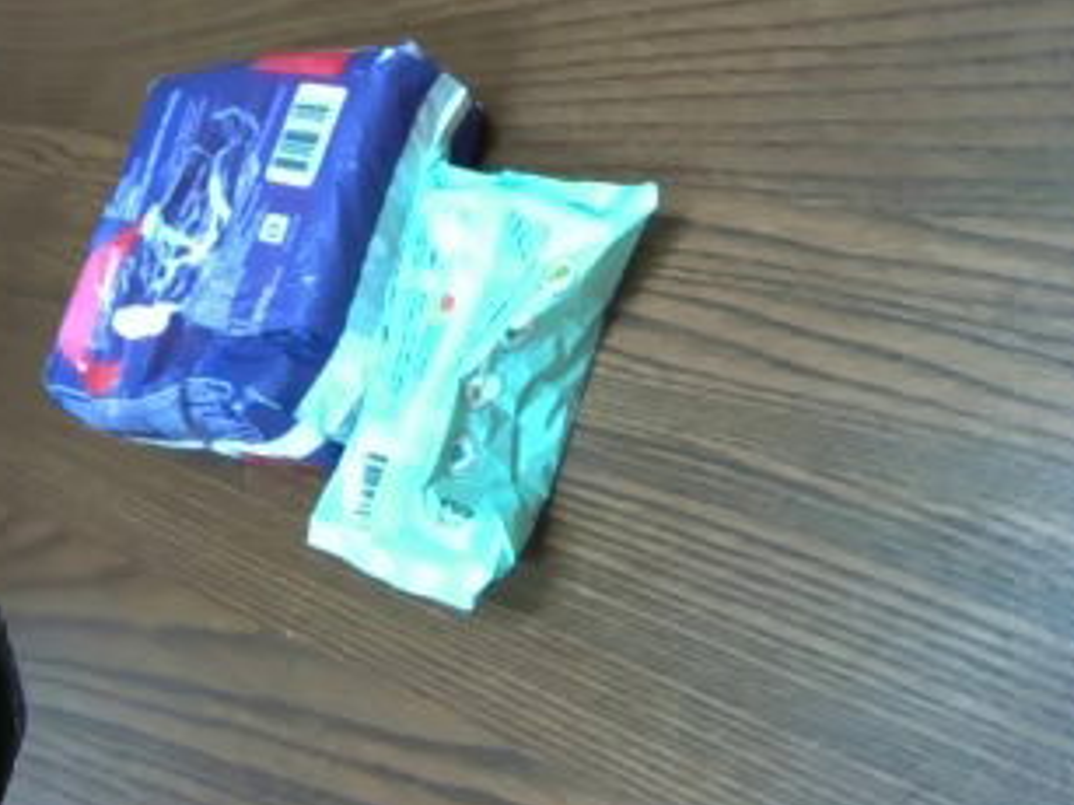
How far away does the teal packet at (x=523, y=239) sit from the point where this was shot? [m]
Around 0.319 m.
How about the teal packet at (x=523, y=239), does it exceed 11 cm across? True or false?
False.
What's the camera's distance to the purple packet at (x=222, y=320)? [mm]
Around 336 mm.
